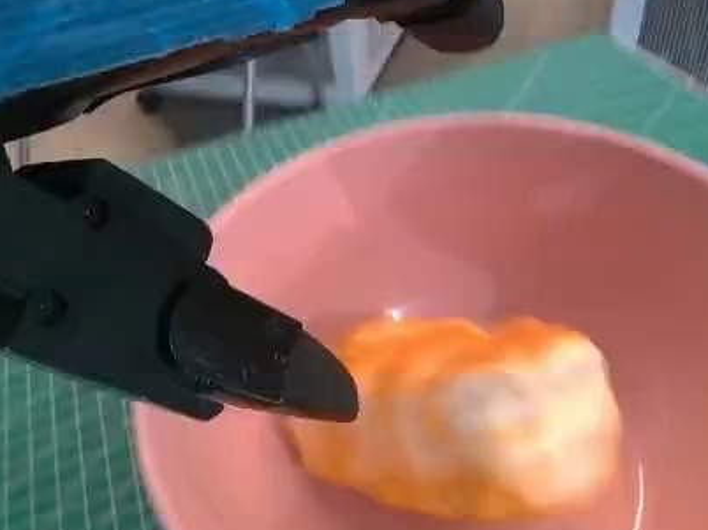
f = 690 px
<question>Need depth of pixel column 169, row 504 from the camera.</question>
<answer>0.167 m</answer>
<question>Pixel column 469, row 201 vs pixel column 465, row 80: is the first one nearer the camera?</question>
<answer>yes</answer>
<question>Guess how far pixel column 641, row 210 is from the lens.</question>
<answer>0.247 m</answer>
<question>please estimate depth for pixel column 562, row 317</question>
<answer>0.273 m</answer>
